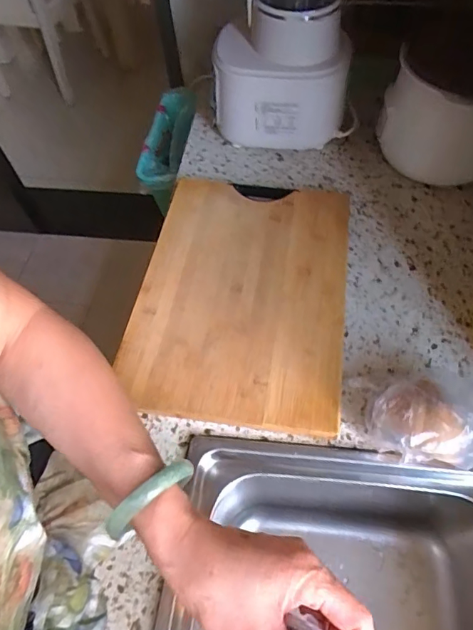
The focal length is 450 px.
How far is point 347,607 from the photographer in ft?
0.935

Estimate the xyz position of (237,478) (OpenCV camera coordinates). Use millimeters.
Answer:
(3, 190, 557)

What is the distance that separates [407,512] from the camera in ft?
2.166

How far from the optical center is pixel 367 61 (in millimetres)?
911

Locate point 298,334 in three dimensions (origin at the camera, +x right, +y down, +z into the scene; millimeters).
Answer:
(84, 25, 607)

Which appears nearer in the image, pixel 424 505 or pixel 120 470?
pixel 120 470

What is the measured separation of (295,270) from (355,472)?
0.283 metres

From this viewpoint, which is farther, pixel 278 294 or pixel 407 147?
pixel 407 147

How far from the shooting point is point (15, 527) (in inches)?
10.81

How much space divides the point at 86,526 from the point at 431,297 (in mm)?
525

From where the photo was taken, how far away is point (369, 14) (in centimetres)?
80.0

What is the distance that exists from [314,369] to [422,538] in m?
0.305

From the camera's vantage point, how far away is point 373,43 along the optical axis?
87.5cm

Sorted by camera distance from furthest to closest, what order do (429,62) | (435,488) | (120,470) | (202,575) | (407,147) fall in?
(429,62) > (407,147) > (435,488) > (120,470) > (202,575)

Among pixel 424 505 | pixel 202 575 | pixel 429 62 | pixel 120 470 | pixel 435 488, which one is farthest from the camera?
pixel 429 62

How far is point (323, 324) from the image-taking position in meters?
0.611

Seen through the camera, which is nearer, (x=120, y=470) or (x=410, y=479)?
(x=120, y=470)

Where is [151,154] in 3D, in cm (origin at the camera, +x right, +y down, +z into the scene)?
(-17.7, -33.6, 92.7)

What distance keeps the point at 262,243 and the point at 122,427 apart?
430 mm

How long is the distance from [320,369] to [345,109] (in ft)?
1.564

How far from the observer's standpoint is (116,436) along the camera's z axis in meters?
0.329

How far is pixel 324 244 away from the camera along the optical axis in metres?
0.687

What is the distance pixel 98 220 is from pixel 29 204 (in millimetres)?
251
